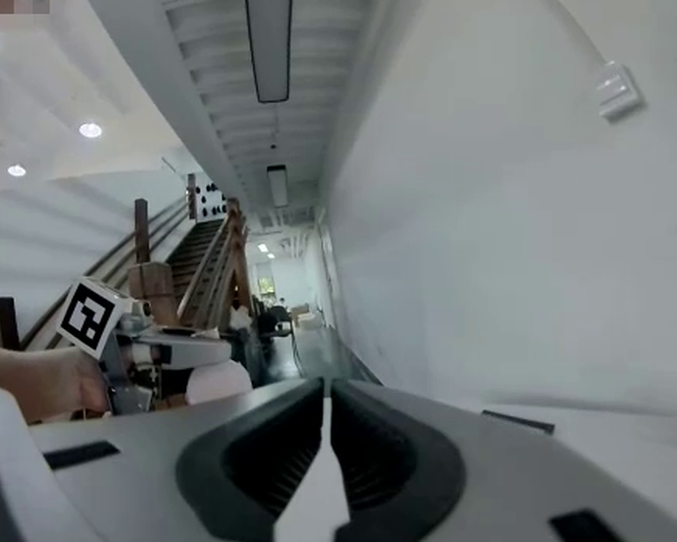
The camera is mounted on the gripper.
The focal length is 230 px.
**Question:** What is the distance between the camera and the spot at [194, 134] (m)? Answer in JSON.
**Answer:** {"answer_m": 1.58}

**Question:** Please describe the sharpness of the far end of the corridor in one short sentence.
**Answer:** The far end of the corridor appears small and rather indistinct.

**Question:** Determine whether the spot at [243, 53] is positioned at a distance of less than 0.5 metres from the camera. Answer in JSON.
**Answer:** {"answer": false}

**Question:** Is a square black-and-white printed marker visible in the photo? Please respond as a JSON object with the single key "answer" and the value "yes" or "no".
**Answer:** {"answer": "yes"}

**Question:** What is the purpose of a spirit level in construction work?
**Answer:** Checking whether surfaces are horizontal or vertical

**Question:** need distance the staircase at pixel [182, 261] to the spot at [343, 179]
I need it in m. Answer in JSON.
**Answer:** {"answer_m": 3.03}

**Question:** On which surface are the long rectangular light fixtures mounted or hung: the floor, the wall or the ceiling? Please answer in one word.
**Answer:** Ceiling

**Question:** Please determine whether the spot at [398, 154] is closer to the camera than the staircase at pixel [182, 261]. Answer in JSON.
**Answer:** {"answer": true}

